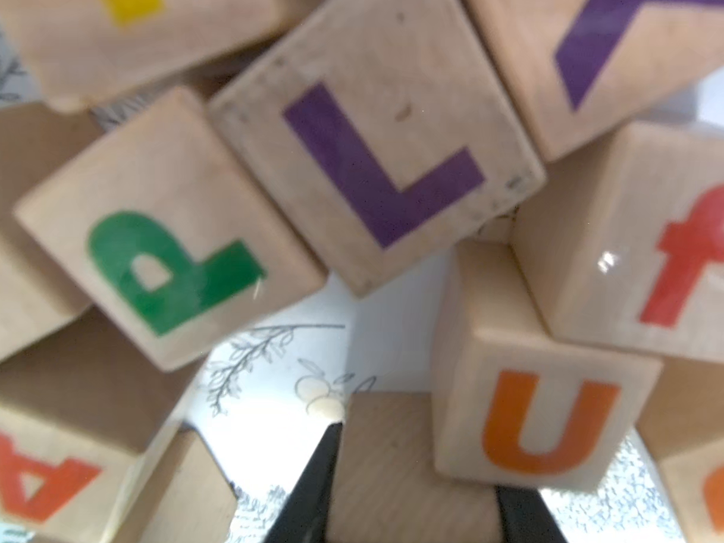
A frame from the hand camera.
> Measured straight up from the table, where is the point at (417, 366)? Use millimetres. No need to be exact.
0
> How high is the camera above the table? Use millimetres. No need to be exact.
75
